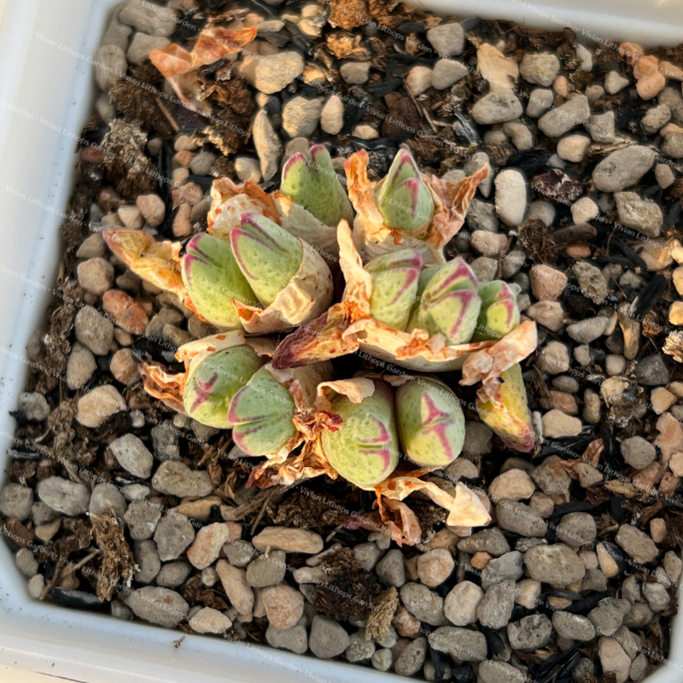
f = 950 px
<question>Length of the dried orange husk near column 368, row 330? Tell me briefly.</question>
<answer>Looks like 2.3 cm.</answer>
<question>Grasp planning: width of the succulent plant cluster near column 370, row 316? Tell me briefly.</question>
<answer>4.9 cm or so.</answer>
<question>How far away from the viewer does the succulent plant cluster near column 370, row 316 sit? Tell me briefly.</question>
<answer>Depth: 9.5 cm.</answer>
